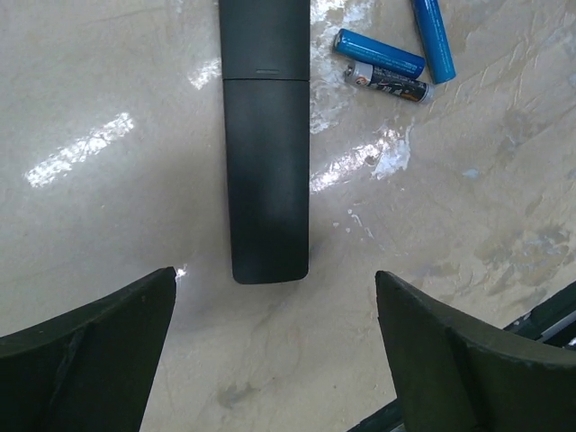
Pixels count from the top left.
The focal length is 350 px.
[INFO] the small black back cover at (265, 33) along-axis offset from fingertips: 72 millimeters.
